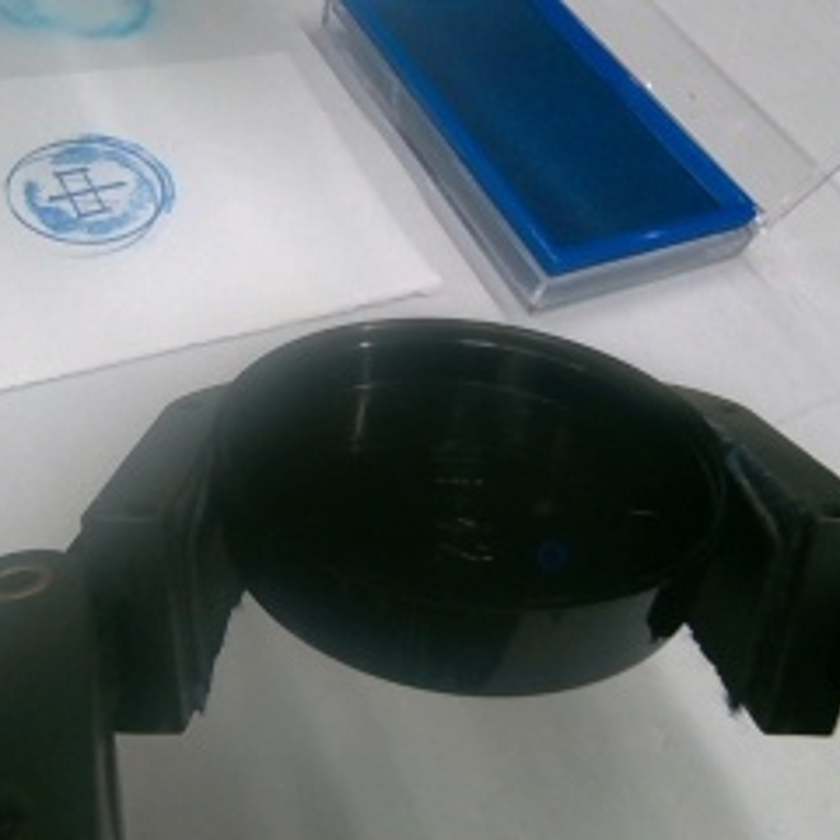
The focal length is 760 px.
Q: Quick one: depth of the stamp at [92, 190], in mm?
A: 198 mm, roughly.
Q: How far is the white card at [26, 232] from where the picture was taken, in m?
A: Looks like 0.186 m.
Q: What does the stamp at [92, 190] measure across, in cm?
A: Around 4.1 cm across.
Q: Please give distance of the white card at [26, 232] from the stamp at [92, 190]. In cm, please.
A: 2.2 cm
